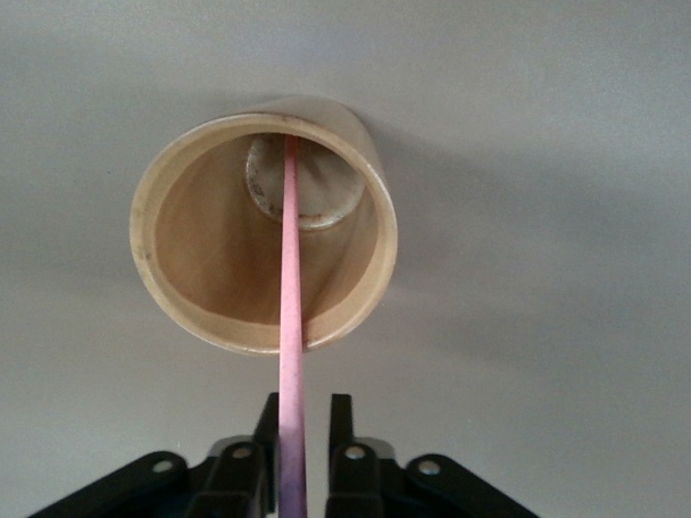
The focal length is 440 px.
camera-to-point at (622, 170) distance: 24.9 cm.
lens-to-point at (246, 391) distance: 31.4 cm.
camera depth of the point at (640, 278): 27.4 cm.
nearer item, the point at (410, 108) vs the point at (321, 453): The point at (410, 108).
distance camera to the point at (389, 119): 24.1 cm.
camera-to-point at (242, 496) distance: 9.1 cm.
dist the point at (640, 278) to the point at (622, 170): 7.3 cm.
